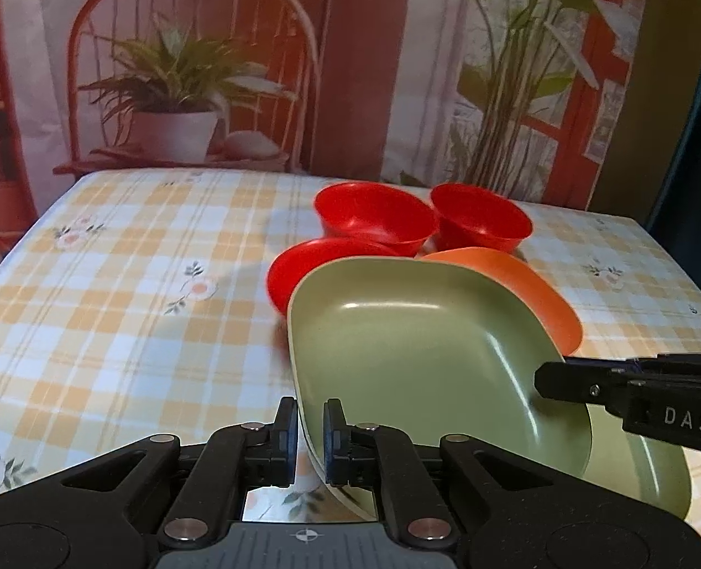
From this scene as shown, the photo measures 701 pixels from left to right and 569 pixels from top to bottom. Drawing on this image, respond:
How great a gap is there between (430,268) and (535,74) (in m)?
0.506

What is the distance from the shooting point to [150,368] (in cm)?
26.9

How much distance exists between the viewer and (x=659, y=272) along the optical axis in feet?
1.659

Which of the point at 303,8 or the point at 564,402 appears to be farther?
the point at 303,8

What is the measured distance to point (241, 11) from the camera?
0.481 meters

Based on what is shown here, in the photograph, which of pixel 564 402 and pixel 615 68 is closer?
pixel 564 402

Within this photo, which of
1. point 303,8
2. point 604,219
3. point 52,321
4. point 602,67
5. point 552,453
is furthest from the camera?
point 604,219

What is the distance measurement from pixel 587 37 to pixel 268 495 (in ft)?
2.400

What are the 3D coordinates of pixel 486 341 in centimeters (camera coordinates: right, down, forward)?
(7.8, 3.2, 22.8)

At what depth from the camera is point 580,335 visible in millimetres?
314

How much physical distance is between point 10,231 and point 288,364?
79.2 cm

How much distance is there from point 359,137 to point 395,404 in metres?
0.521

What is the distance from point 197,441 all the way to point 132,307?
14.2 centimetres

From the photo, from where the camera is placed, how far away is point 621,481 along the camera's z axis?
0.238m

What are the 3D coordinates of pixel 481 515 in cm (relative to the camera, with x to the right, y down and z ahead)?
(2.5, 4.2, 6.5)

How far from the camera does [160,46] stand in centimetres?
49.8

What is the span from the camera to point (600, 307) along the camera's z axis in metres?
0.406

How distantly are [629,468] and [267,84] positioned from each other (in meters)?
0.635

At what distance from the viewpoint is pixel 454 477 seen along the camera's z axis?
8.2 centimetres

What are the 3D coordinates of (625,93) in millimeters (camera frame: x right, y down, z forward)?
(488, -337, 548)

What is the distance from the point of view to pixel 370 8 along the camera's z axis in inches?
19.25

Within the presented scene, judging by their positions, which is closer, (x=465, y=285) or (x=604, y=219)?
(x=465, y=285)

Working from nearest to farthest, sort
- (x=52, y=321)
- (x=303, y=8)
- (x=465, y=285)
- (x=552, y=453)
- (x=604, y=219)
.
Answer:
(x=552, y=453) → (x=465, y=285) → (x=52, y=321) → (x=303, y=8) → (x=604, y=219)
